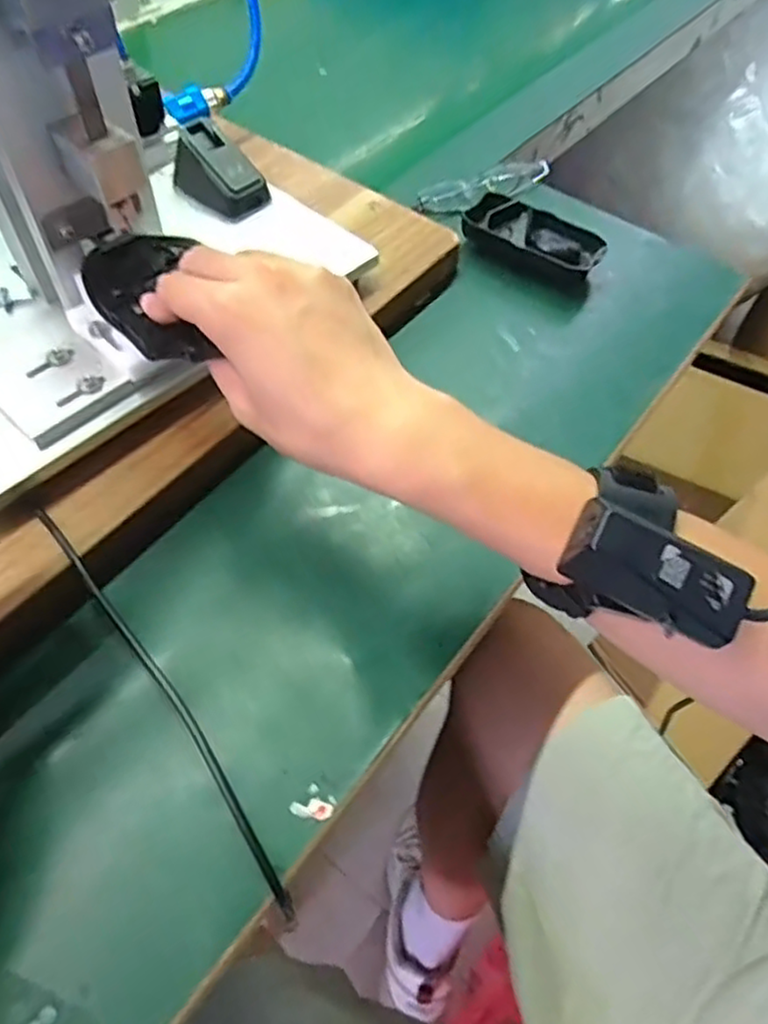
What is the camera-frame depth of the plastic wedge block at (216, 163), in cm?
48.1
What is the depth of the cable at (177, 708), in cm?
33.2
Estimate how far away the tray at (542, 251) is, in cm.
54.6
